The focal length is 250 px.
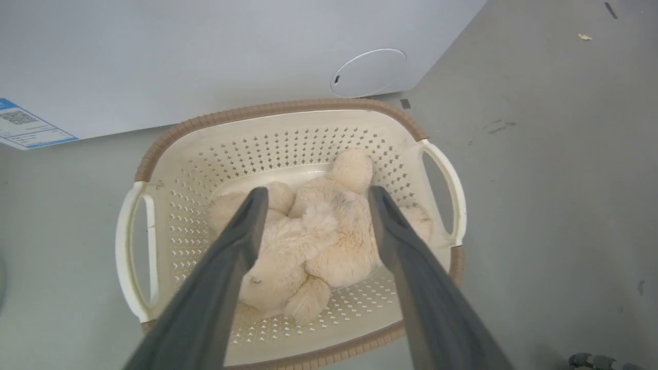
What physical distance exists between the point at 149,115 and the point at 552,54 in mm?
880

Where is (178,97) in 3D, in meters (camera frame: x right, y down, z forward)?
(-0.185, -0.104, 0.313)

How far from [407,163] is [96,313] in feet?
1.48

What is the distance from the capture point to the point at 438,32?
0.31 metres

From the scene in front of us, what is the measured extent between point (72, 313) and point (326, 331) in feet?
1.14

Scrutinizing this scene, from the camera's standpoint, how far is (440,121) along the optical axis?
48.6cm

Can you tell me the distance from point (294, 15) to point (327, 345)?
30.6 centimetres

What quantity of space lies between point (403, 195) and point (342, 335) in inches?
6.96

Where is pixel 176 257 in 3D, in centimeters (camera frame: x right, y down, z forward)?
(-15.4, 8.1, 25.9)

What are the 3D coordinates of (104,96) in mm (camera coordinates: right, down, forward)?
(-251, -96, 277)

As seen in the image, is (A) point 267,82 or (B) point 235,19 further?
(A) point 267,82

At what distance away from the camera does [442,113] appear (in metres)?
0.49

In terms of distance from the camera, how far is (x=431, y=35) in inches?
12.28

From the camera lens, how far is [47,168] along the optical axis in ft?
1.15

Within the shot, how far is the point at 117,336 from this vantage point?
31.9 centimetres

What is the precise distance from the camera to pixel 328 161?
0.39 m

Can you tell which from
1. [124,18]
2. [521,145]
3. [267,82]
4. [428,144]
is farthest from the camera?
[521,145]

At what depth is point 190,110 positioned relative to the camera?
13.65 inches

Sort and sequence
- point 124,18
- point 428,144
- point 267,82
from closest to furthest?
point 124,18 → point 428,144 → point 267,82

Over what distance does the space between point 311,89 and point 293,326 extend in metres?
0.31

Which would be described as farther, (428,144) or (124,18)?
(428,144)

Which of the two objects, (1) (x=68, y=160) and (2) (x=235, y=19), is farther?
(1) (x=68, y=160)

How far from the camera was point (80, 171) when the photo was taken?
1.177ft
